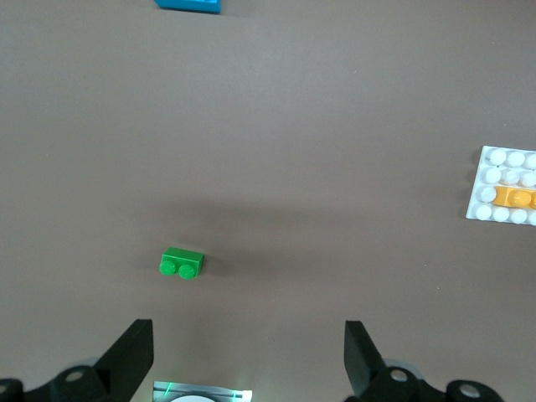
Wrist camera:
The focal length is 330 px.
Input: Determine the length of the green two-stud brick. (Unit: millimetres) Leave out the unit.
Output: 67
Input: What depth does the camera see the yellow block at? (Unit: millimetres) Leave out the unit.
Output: 548
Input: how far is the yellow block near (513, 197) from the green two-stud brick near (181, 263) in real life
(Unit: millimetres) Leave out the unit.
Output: 575
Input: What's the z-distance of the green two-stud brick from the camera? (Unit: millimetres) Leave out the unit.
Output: 543
